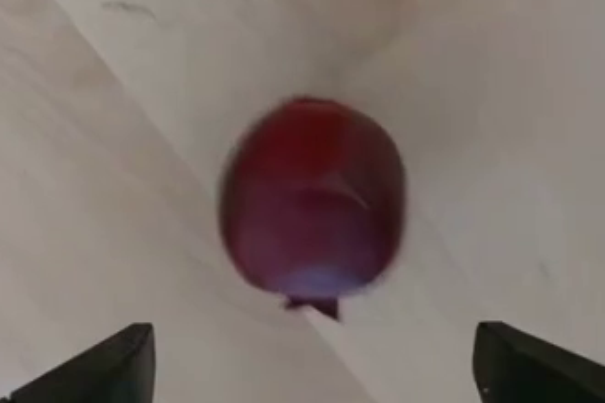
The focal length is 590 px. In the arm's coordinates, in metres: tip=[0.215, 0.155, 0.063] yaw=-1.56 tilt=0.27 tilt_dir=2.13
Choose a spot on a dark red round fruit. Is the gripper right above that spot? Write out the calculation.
Dark red round fruit: pixel (312, 218)
Going straight down, the gripper lands at: (331, 270)
Offset right in the image: about -0.005 m
Offset up in the image: about 0.012 m
Image right, in the arm's axes = (cos(yaw), sin(yaw)) = (cos(-1.56), sin(-1.56)) = (0.011, -1.000)
Image up, in the arm's axes = (-sin(yaw), cos(yaw)) = (1.000, 0.011)
Move = offset right * image right + offset up * image up = -0.005 * (0.011, -1.000) + 0.012 * (1.000, 0.011) = (0.012, 0.005) m
New position = tip + move = (0.215, 0.155) + (0.012, 0.005) = (0.227, 0.160) m
Length of the move = sqrt(0.012^2 + 0.005^2) = 0.013 m
Lined up (within 0.02 m)? 0.013 < 0.02, so yes
